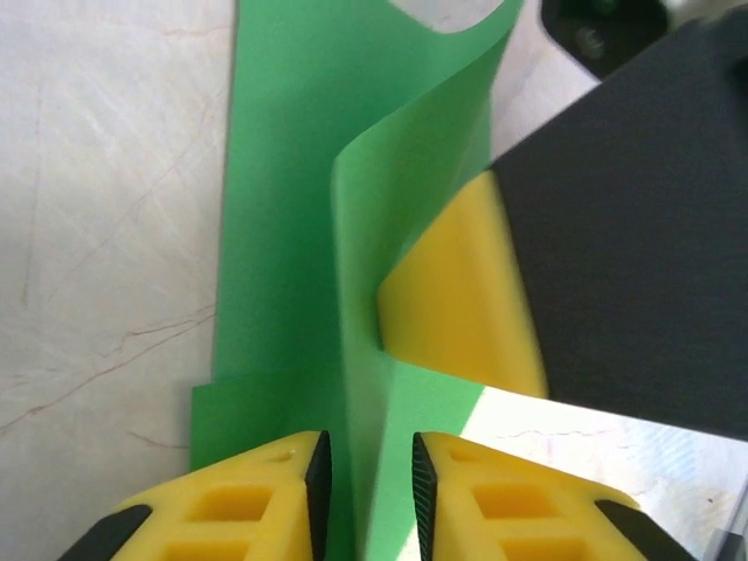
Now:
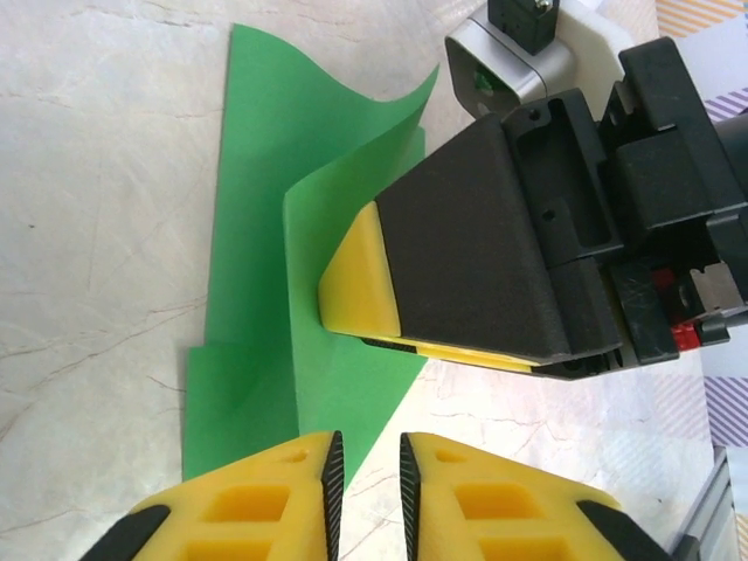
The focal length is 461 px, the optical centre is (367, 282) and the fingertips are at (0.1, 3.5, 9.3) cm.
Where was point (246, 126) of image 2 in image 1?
[267, 55]
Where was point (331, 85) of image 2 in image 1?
[380, 4]
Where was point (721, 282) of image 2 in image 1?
out of view
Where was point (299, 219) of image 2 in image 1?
[355, 196]
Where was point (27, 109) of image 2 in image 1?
out of view
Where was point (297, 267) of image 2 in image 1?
[352, 269]
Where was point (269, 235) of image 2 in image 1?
[302, 216]
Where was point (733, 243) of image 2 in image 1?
out of view
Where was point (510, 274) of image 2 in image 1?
out of view
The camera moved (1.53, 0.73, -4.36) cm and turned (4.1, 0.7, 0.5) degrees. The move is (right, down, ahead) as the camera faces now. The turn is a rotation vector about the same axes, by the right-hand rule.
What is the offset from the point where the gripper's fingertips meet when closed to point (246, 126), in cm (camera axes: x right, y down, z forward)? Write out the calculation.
In image 1: (267, 55)
Lens distortion: small
Corrected for the turn = (267, 55) rotated by (-4.1, -0.7, -0.5) degrees = (263, 95)
Shift in y = 95 - 126 = -31 px
Pixels from centre = 95 - 282 = -187 px
Depth = (focal length * move down - pixels from centre * move ahead) / shift = (461 * 0.73 - (-187) * (-4.36)) / (-31) = (336.53 - 815.32) / (-31) = -478.79 / (-31) = 15.4 cm
Right of the camera = (x - centre x) * depth / focal length = (246 - 367) * 15.4 / 461 = -4.0 cm
Down from the camera = (y - centre y) * depth / focal length = (126 - 282) * 15.4 / 461 = -5.2 cm
Offset = (right, down, depth) - fingertips = (-4.0, -5.2, 15.4) - (0.1, 3.5, 9.3) = (-4.1, -8.7, 6.1) cm
Between the fingers? no
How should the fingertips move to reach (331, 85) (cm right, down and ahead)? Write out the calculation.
In image 1: (380, 4)
Lens distortion: small
Corrected for the turn = (380, 4) rotated by (-4.1, -0.7, -0.5) degrees = (372, 47)
Shift in x = 372 - 331 = 41 px
Pixels from centre = 372 - 367 = 5 px
Depth = (focal length * move right - pixels from centre * move ahead) / shift = (461 * 1.53 - 5 * (-4.36)) / 41 = (705.33 - (-21.8)) / 41 = 727.13 / 41 = 17.7 cm
Right of the camera = (x - centre x) * depth / focal length = (331 - 367) * 17.7 / 461 = -1.4 cm
Down from the camera = (y - centre y) * depth / focal length = (85 - 282) * 17.7 / 461 = -7.6 cm
Offset = (right, down, depth) - fingertips = (-1.4, -7.6, 17.7) - (0.1, 3.5, 9.3) = (-1.5, -11.1, 8.4) cm
Between the fingers? no
